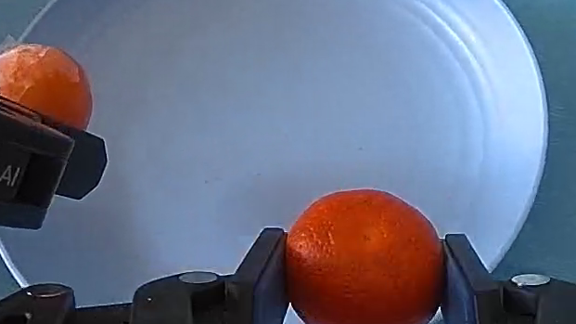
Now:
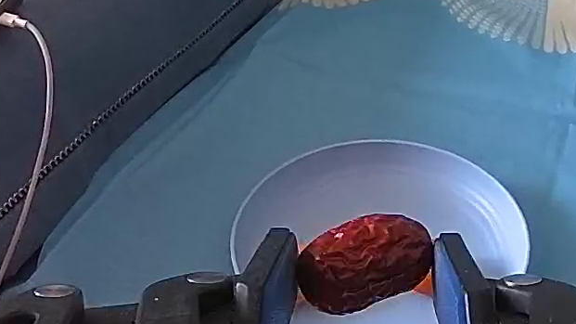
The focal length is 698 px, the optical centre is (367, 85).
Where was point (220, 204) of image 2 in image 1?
[7, 34]
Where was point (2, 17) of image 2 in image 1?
out of view
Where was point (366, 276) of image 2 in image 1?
moved
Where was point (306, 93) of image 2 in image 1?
out of view
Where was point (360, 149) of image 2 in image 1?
out of view
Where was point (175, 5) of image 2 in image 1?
out of view
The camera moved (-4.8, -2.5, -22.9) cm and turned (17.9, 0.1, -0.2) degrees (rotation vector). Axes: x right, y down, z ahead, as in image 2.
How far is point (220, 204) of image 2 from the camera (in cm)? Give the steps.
Same point in image 1: (7, 34)
Lens distortion: too large to triangulate
Estimated depth: about 49.3 cm
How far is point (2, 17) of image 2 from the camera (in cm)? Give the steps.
Same point in image 1: out of view, so can't triangulate
Estimated depth: about 43.2 cm
